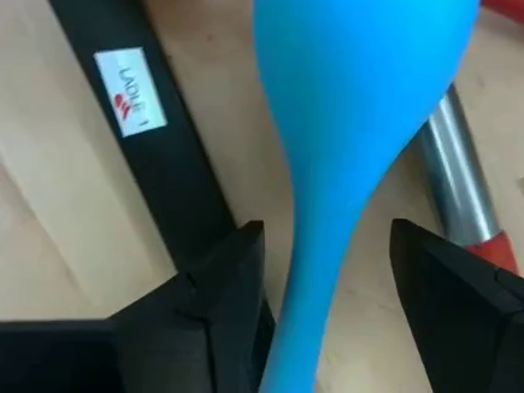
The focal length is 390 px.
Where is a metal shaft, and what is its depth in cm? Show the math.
Location: (458, 182)
Endpoints: (429, 175), (477, 160)
Size in pixels = sqrt((477 - 429)**2 + (175 - 160)**2) = 50 px
Actual size ~ 1.3 cm
Depth = focal length * actual size / size in pixels = 390 * 1.3 / 50 = 10.1 cm
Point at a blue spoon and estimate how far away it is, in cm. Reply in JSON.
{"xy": [364, 21], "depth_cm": 6.9}
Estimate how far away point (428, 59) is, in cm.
7.5
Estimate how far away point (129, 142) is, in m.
0.112
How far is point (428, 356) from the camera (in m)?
0.086
